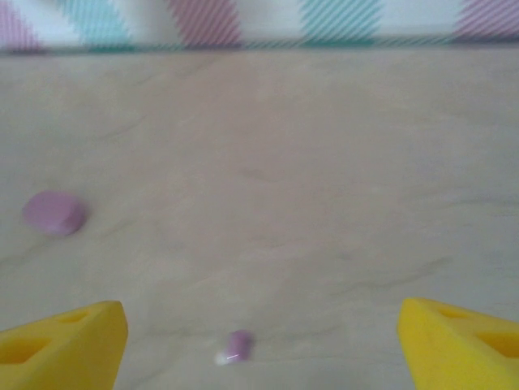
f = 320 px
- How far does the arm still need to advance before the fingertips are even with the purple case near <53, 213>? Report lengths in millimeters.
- 205 millimeters.
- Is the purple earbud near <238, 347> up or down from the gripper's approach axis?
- Down.
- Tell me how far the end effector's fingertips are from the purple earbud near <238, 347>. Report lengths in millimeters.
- 159 millimeters.
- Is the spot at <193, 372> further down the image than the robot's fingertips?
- Yes.
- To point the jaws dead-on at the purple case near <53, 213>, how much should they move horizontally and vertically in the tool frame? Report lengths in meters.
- 0.203 meters to the left / 0.081 meters down.
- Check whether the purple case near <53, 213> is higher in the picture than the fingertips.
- Yes.
